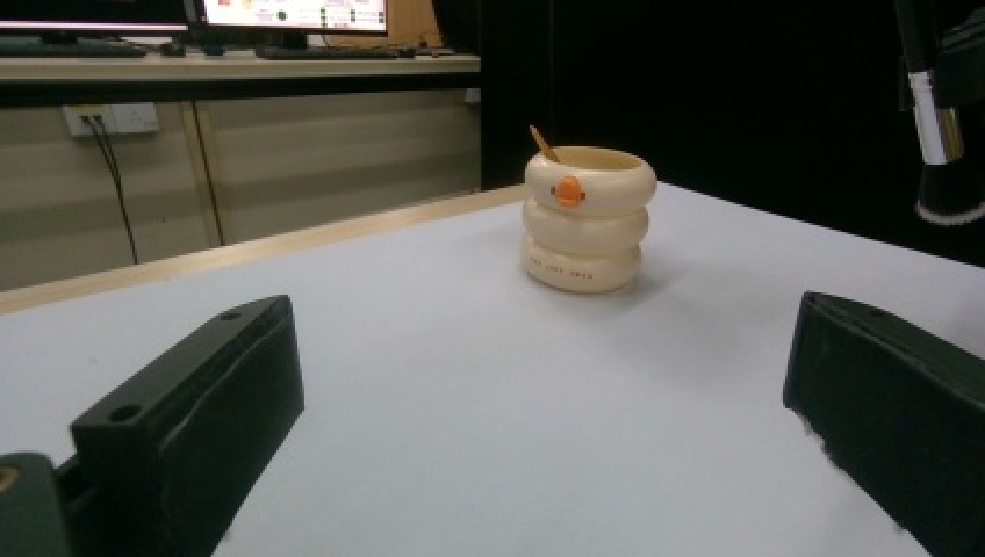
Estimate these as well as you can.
Between the silver ferrule and the cream holder at x=586, y=219, the one closer to the camera is the silver ferrule.
The real-world width of the cream holder at x=586, y=219 is close to 9 cm.
